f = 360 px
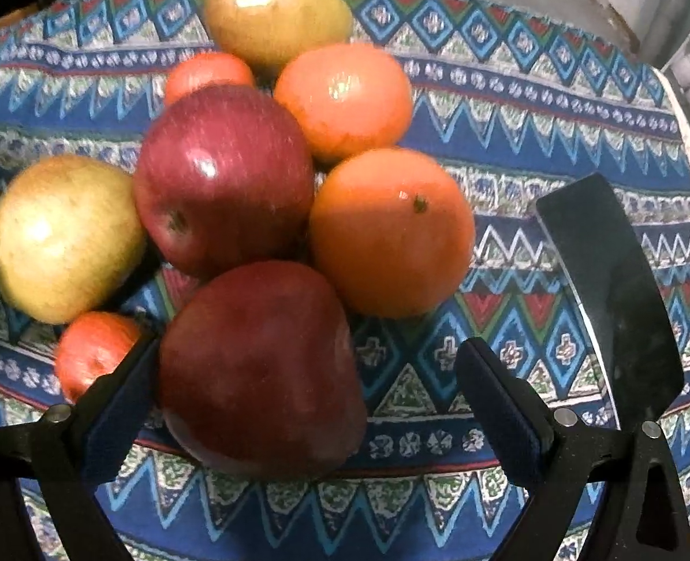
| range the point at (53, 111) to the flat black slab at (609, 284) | 36 cm |
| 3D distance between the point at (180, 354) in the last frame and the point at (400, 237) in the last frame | 8 cm |
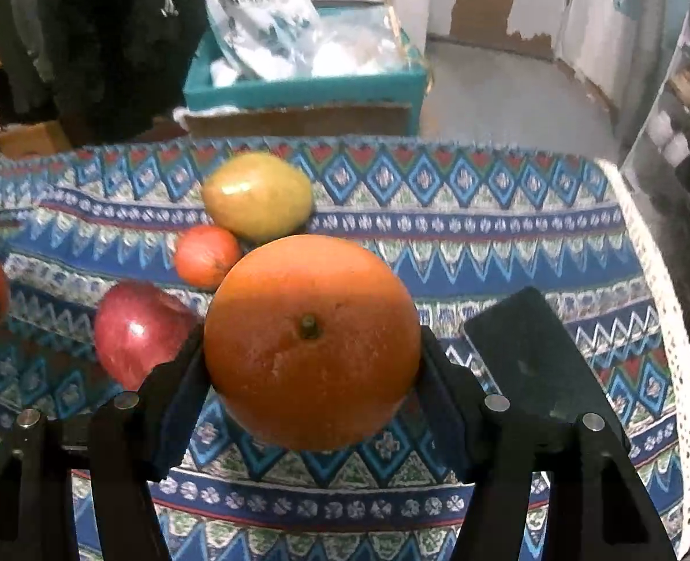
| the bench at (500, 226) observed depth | 28 cm |
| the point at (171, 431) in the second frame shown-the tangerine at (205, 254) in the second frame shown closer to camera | the point at (171, 431) in the second frame shown |
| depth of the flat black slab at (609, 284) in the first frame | 17 cm |
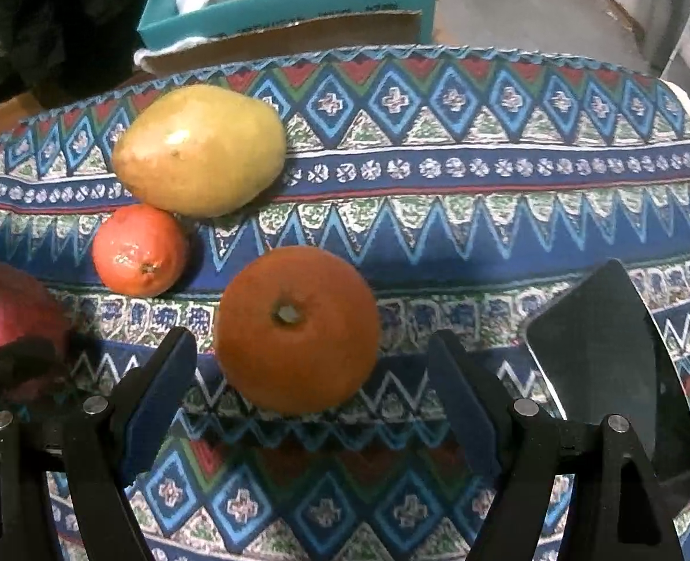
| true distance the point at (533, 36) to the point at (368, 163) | 102 cm |
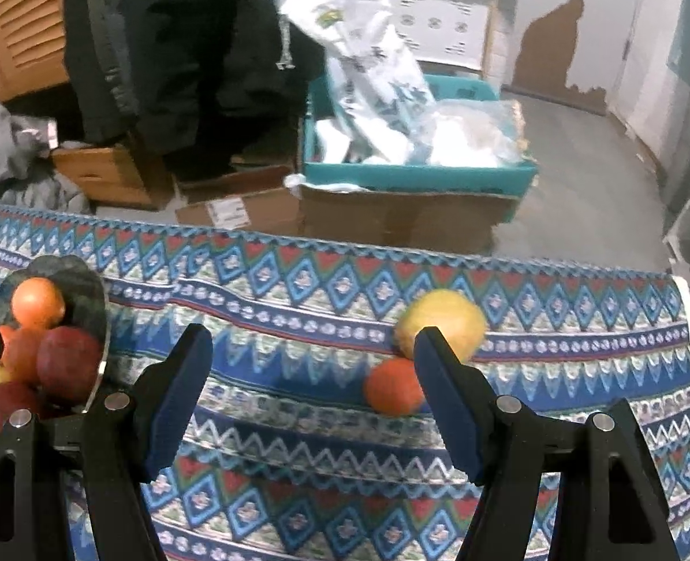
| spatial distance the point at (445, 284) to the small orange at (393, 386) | 12 cm |
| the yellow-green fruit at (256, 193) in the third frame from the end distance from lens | 22 cm |
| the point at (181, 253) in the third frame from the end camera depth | 22 cm |
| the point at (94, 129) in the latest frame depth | 53 cm |
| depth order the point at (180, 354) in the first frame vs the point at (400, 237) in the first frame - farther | the point at (400, 237) in the first frame |
